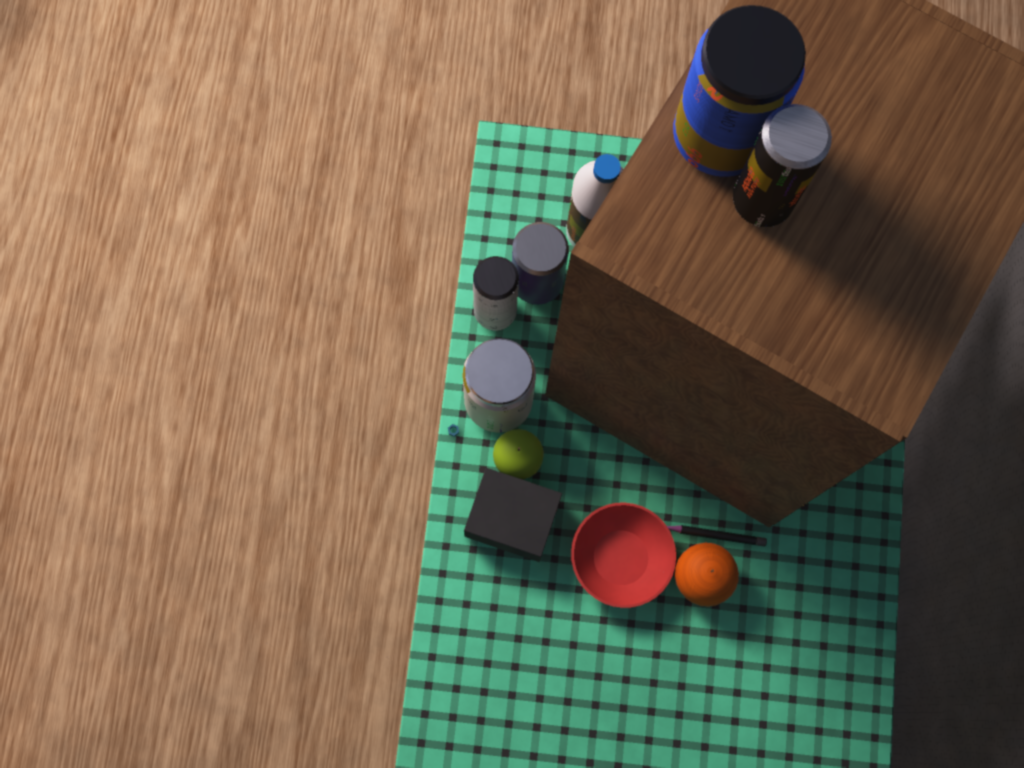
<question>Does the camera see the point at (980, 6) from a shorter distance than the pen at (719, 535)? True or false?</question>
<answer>False</answer>
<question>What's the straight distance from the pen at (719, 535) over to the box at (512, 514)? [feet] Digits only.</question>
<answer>0.8</answer>
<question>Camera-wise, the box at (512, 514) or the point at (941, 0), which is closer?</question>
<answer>box at (512, 514)</answer>
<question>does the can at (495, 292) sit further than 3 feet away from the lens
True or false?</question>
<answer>True</answer>
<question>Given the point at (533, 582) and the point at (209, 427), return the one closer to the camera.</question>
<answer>point at (533, 582)</answer>
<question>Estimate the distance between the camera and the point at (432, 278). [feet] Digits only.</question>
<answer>7.9</answer>
